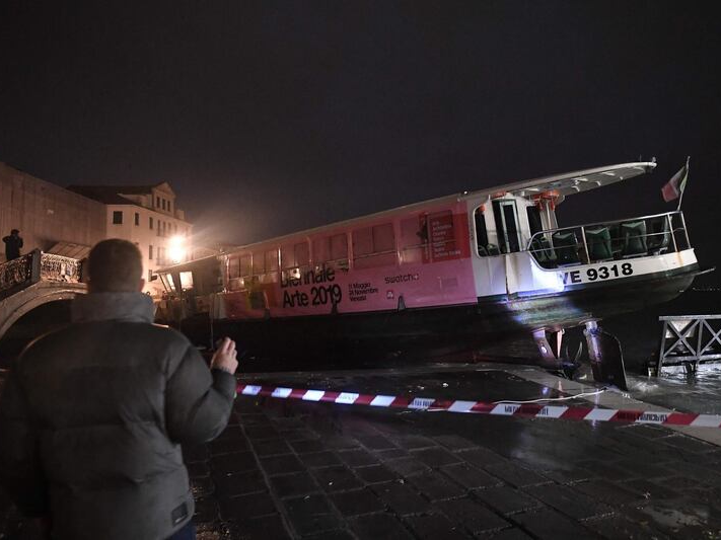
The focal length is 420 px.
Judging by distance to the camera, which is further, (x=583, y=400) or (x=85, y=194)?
(x=85, y=194)

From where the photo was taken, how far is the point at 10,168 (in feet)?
78.3

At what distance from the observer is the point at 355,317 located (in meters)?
10.5

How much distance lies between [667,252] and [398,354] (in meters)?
6.39

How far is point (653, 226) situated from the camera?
865 cm

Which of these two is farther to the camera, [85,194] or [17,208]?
[85,194]

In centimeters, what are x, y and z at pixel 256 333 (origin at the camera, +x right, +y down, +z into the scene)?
(-320, 196, 1300)

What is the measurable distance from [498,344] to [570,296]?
2.26 m

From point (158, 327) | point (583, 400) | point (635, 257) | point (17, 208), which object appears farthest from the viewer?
point (17, 208)

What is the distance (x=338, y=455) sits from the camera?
451 cm

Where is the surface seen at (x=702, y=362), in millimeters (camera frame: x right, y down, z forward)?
(8137, 2201, 10145)

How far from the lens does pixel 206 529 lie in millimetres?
3060

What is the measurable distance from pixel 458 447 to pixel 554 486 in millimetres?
1161

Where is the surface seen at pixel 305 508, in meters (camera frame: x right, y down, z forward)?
(-0.44, 1.90, 3.38)

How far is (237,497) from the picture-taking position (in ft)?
11.7

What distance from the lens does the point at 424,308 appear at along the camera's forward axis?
377 inches

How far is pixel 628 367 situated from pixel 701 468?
9.03 m

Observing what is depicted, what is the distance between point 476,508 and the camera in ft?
10.9

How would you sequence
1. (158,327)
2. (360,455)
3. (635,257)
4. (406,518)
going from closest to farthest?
(158,327) → (406,518) → (360,455) → (635,257)

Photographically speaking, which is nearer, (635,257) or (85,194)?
(635,257)

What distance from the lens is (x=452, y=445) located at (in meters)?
4.77

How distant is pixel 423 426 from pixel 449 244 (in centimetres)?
468

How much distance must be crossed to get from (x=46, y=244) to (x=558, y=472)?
31.5 meters
